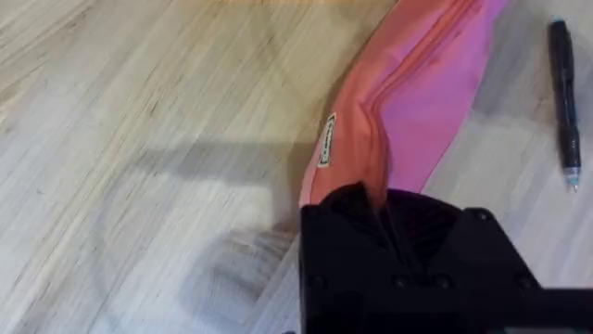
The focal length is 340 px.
From where the camera is, is the point at (56,101) the more distant one compared to the bag at (407,102)?
yes
depth from camera for the point at (256,49)
0.273 meters
Tell me the distance from the viewpoint to the point at (198,51).
0.268 meters
So is the point at (169,160) further from the camera than 0.6 meters, would you say?
no
Is distance camera to the point at (274,91) smaller than 0.1 meters?
no
Depth to the point at (18,256), please.
0.242 meters
For this image, determine the depth of the point at (591,112).
0.301 meters
